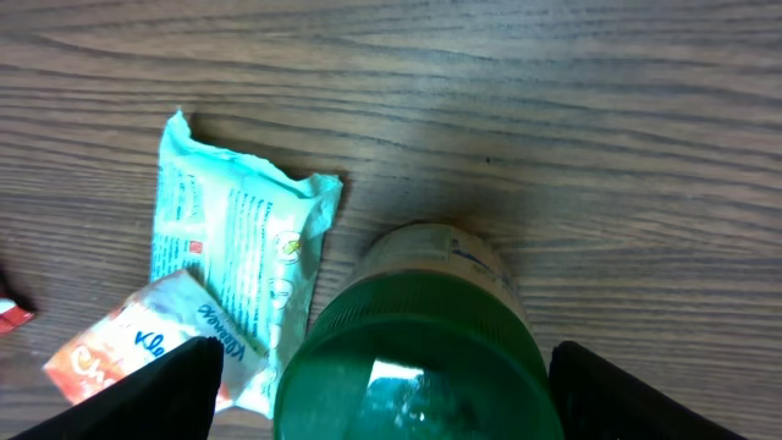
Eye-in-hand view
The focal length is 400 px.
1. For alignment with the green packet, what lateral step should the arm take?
Left by 2.1 inches
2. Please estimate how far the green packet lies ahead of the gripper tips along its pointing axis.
Approx. 2.3 inches
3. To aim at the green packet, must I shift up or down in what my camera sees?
Up
